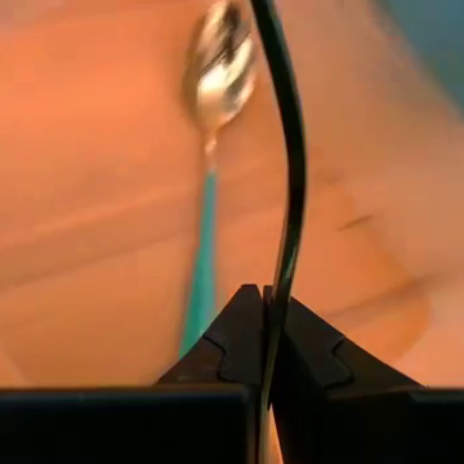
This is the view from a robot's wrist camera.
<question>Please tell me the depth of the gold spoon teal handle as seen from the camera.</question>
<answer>176 mm.</answer>
